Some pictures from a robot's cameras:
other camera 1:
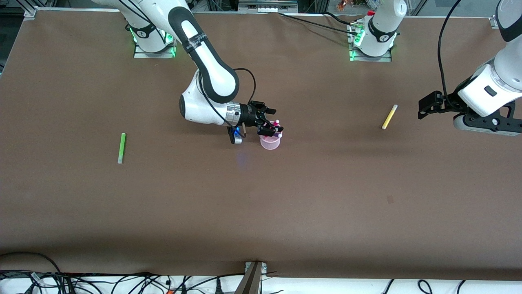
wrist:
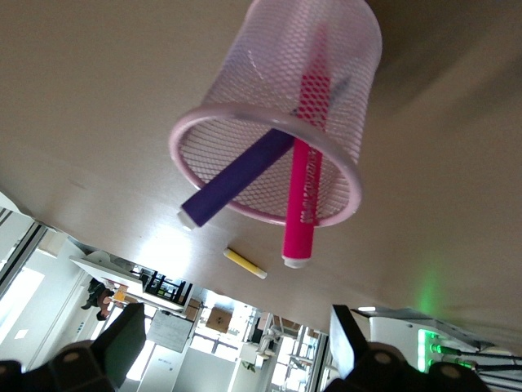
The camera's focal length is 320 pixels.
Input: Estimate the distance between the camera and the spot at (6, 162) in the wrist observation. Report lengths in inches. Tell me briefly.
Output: Its depth is about 23.9 inches.
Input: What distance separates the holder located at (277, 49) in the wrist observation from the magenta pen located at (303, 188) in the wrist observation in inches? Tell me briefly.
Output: Around 2.4 inches, point to point.
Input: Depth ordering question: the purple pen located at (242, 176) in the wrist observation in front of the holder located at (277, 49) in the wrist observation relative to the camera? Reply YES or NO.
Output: NO
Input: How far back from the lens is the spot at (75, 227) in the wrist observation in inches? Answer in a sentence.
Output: The spot at (75, 227) in the wrist observation sits about 39.0 inches away.
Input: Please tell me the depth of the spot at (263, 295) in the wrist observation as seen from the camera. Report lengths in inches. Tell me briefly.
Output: It's roughly 39.4 inches from the lens.
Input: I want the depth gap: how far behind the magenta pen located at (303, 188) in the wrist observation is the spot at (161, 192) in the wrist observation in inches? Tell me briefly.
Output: Something like 13.2 inches.
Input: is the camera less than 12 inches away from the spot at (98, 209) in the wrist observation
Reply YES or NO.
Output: NO
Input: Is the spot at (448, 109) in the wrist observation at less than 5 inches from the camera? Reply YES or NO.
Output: NO
